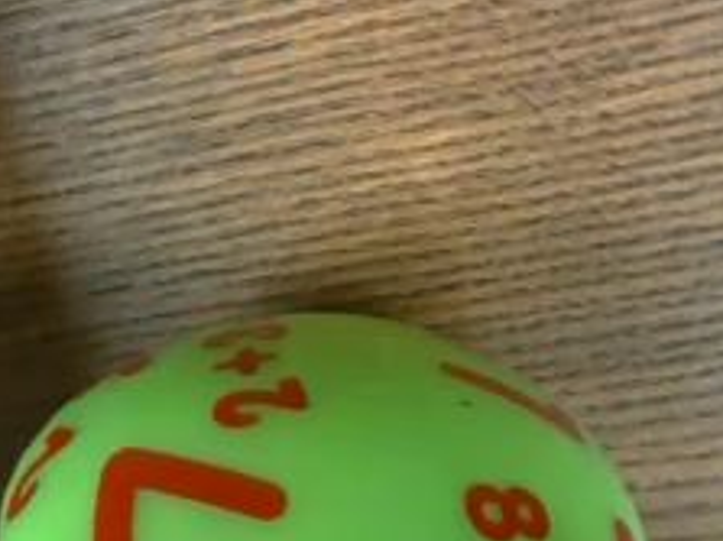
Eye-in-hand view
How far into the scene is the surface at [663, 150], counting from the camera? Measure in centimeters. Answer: 10.9 cm
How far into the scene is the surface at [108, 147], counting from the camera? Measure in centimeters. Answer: 11.2 cm
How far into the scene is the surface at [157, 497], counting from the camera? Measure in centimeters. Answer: 7.5 cm
